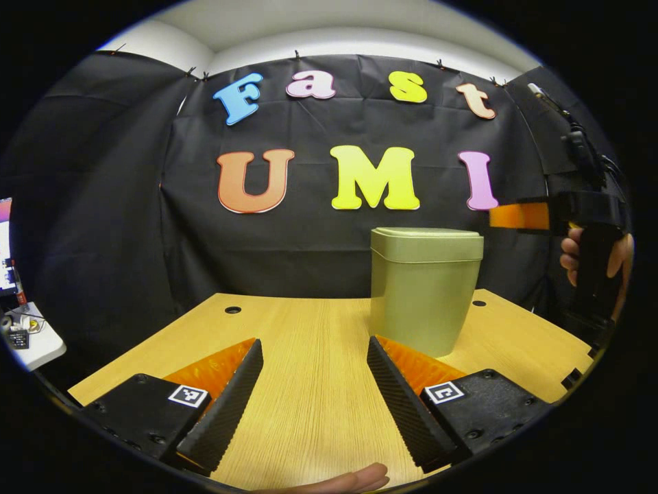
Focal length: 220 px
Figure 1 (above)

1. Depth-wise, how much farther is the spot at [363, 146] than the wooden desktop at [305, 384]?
~0.529 m
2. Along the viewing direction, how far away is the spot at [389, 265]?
~0.356 m
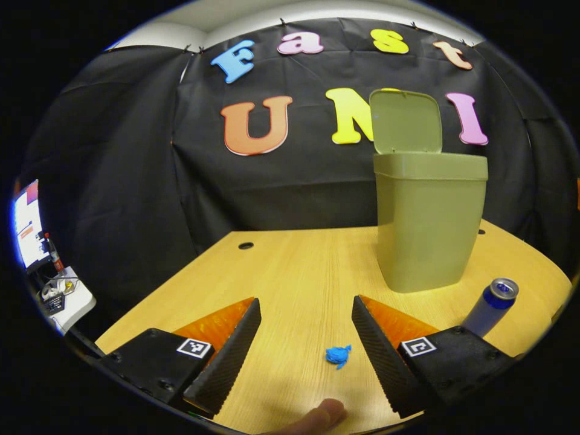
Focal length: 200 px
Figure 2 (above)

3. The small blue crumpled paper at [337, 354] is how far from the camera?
~0.188 m
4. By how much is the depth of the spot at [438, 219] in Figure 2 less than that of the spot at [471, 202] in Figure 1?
0.519 m
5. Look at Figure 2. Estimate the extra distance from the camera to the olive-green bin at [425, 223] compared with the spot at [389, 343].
~0.182 m
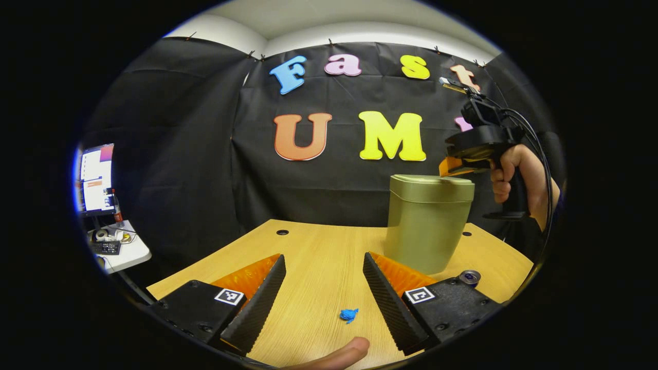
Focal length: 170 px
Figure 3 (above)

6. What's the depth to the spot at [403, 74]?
~0.721 m
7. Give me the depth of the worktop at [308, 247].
~0.545 m
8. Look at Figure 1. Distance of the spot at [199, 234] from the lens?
~0.767 m
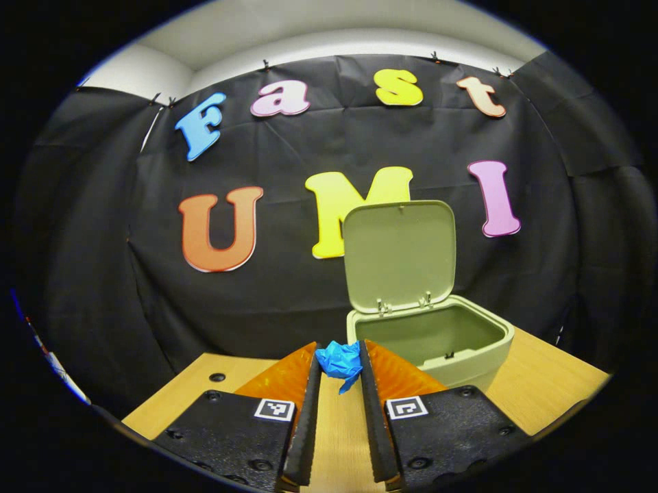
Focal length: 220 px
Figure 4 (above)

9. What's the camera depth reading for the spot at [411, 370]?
~0.090 m
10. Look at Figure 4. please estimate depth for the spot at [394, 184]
~0.686 m
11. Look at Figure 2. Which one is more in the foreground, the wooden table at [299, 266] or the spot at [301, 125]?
the wooden table at [299, 266]
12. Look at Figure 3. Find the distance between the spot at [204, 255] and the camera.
~0.647 m
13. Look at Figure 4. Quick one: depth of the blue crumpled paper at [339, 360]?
~0.118 m
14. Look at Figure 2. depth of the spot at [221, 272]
~0.474 m
